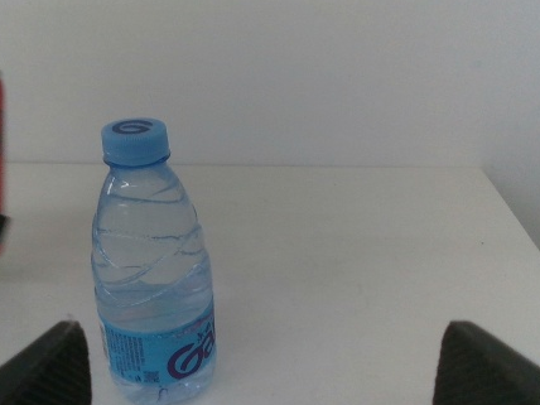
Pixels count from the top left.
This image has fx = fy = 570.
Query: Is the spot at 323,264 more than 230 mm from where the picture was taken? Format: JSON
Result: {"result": true}
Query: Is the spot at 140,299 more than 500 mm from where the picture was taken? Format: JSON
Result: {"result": false}
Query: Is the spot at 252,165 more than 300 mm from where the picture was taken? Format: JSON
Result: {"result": true}
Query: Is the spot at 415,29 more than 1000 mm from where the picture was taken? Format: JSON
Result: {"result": false}
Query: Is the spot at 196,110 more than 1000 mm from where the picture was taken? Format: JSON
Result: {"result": false}
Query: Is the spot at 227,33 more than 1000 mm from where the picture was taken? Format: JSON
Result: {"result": false}
